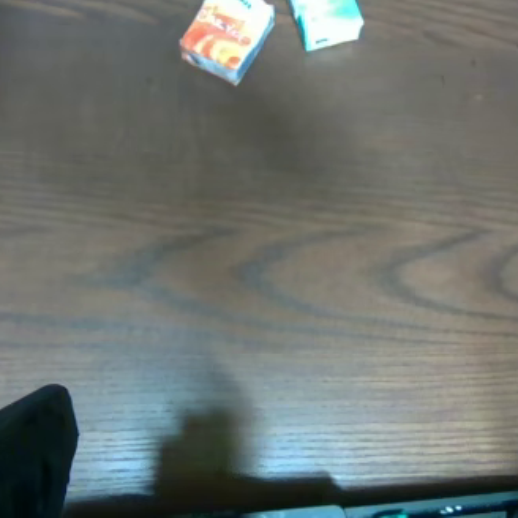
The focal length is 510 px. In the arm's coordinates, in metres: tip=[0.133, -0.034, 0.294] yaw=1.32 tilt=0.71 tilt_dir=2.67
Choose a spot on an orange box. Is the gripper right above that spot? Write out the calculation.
Orange box: at (231, 26)
Spot straight below the gripper: (236, 372)
Gap right in the image ≈ -0.020 m
Gap up in the image ≈ 0.274 m
Image right, in the arm's axes = (cos(yaw), sin(yaw)) = (cos(1.32), sin(1.32)) = (0.248, 0.969)
Image up, in the arm's axes = (-sin(yaw), cos(yaw)) = (-0.969, 0.248)
Move = gap right × image right + gap up × image up = -0.020 × (0.248, 0.969) + 0.274 × (-0.969, 0.248) = (-0.270, 0.049) m
Target = tip + move = (0.133, -0.034) + (-0.270, 0.049) = (-0.137, 0.015) m
Length of the move = √((-0.270)² + 0.049²) = 0.274 m
Lined up (within 0.02 m)? 0.274 ≥ 0.02, so no
